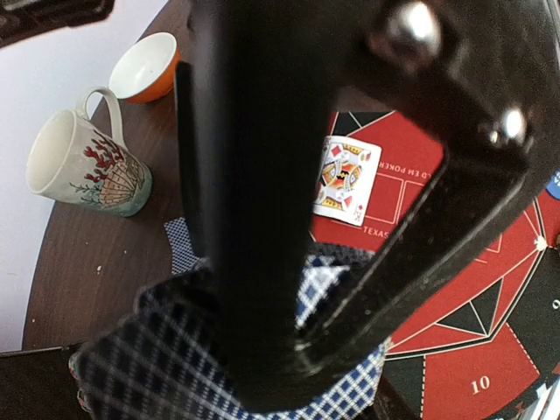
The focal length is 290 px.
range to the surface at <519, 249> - 22.7 centimeters
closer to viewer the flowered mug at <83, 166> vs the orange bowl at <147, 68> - the flowered mug
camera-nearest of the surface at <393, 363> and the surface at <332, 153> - the surface at <393, 363>
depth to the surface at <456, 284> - 23.7 centimeters
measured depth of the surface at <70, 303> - 33.6 centimeters
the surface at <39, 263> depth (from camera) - 37.3 centimeters
